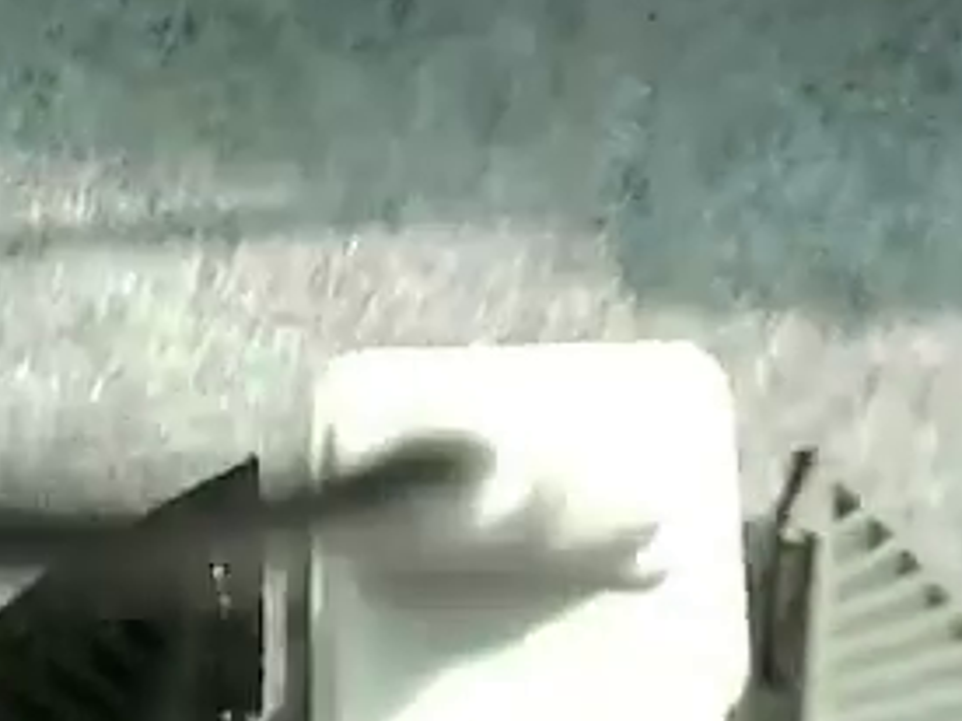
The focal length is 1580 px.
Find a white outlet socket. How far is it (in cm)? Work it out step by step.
Position in the image: (522, 652)
Opposite edges: (313, 718), (733, 708)
Size in pixels = √((733 - 313)² + (718 - 708)²) = 420 px
True size ≈ 3.0 cm
Depth = focal length × true size / size in pixels = 1580 × 3.0 / 420 = 11.3 cm
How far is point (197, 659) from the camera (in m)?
0.110
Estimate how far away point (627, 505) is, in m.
0.113
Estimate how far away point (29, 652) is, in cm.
10.4
